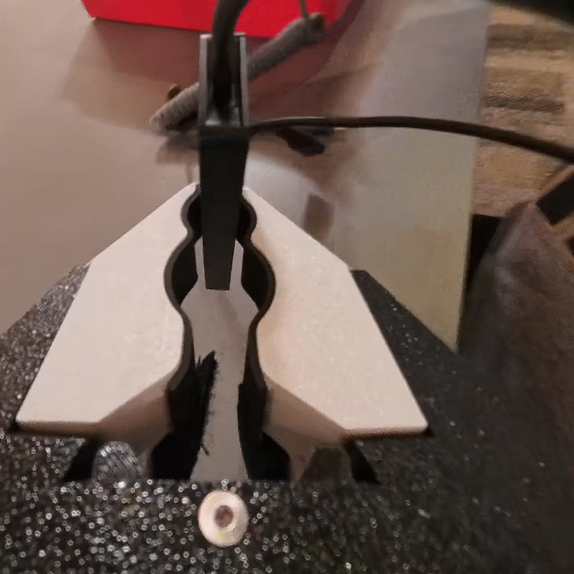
Query: Work out how far the point at 182,83 is from the camera's viewpoint. [inches]
Result: From where the picture was taken, the point at 182,83 is about 13.0 inches away.
Query: From the camera, how far is the point at 243,137? [inches]
Result: The scene depth at the point at 243,137 is 3.3 inches.
Query: What's the straight distance from the point at 243,137 over to the point at 131,334? [inches]
Result: The real-world distance between the point at 243,137 and the point at 131,334 is approximately 1.8 inches.
Query: Along the optical axis, what's the offset from the point at 22,333 to the point at 526,79? [inches]
Result: Measured from the camera, the point at 526,79 sits behind the point at 22,333 by 49.6 inches.
Query: camera distance: the point at 447,123 less than the point at 427,421? (yes/no)
Result: no
